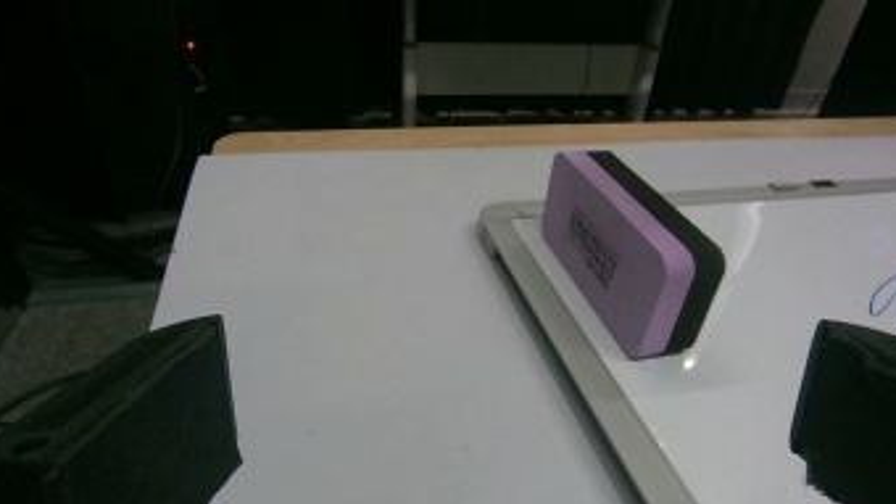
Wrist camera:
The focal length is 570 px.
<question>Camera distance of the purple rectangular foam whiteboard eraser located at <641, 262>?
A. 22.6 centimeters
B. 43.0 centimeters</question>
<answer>A</answer>
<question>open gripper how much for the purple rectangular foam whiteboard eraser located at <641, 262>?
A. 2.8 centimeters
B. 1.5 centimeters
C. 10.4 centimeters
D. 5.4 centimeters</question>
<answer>D</answer>
